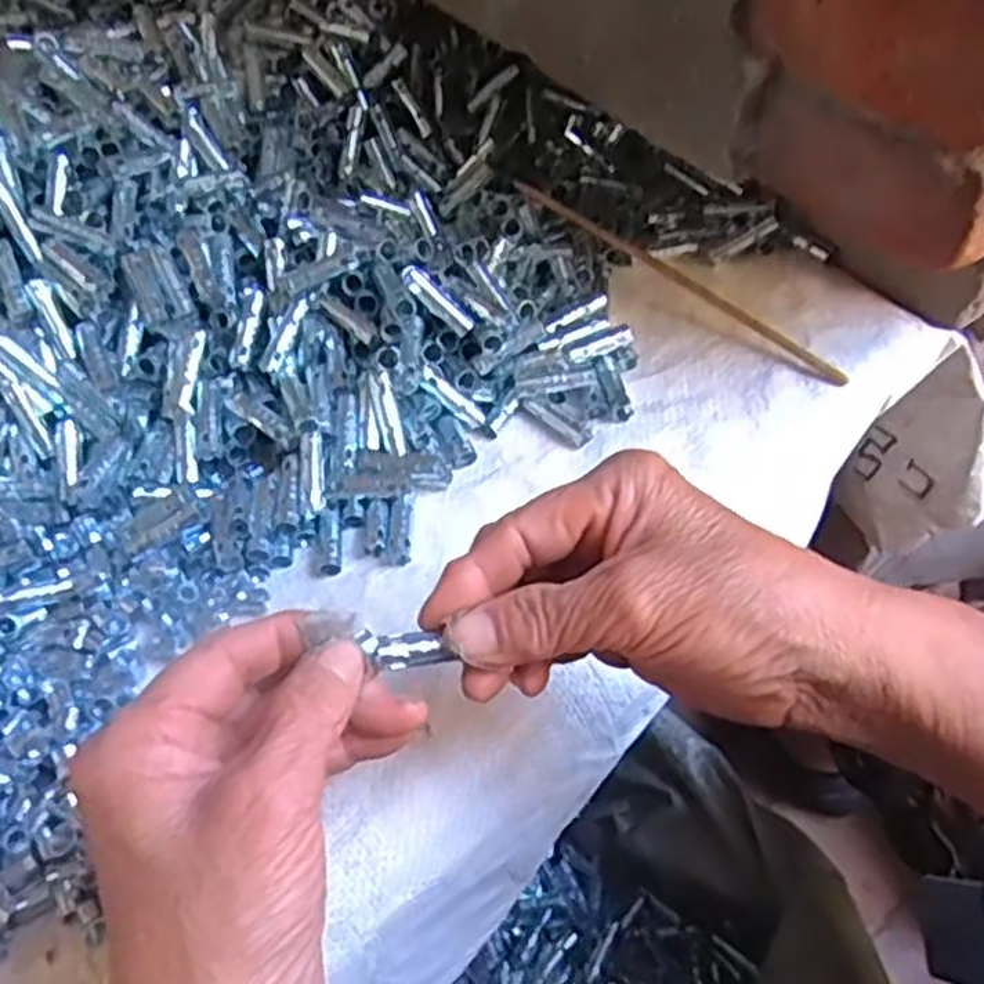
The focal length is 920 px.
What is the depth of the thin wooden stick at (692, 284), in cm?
48.9
